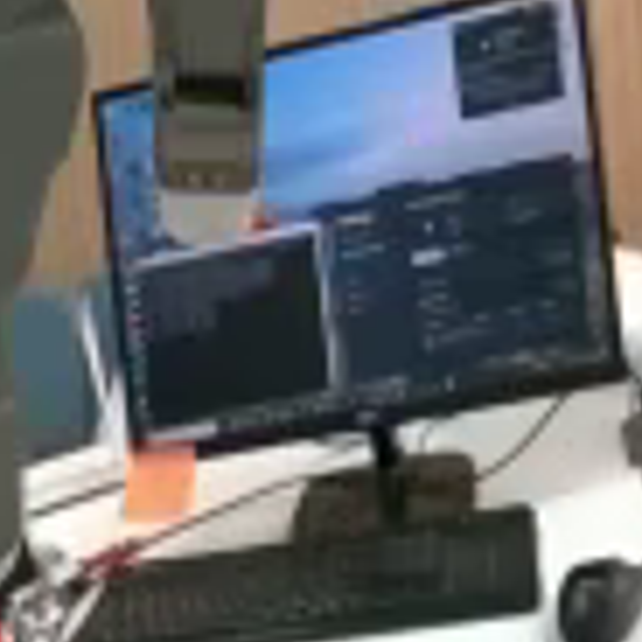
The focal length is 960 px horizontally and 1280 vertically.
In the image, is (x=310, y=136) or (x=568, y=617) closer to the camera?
(x=568, y=617)

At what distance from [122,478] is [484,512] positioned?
1.956ft

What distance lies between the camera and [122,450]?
1405 mm

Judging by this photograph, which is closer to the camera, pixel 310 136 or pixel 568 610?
pixel 568 610

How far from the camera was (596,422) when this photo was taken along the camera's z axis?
1.153m

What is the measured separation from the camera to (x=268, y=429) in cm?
105.3

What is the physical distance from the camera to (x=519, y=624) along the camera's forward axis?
0.787 m

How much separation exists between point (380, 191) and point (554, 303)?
0.204m

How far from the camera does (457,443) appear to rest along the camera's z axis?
118.0 cm

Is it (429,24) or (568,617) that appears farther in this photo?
(429,24)

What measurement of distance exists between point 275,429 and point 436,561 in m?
0.243

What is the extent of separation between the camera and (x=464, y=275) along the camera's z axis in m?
1.004

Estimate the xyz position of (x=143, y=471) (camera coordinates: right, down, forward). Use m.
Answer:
(-0.195, 0.124, 1.064)

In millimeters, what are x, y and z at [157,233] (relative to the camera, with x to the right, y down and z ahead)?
(-181, -73, 1072)

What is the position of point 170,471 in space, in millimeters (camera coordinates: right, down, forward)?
(-163, 123, 1055)

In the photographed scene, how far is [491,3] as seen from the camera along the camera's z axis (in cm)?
99.5

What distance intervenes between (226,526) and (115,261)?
261 millimetres

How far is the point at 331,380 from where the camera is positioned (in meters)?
1.036

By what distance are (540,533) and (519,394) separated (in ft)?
0.405

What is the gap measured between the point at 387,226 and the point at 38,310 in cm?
165.7

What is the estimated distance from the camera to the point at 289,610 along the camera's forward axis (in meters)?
0.865
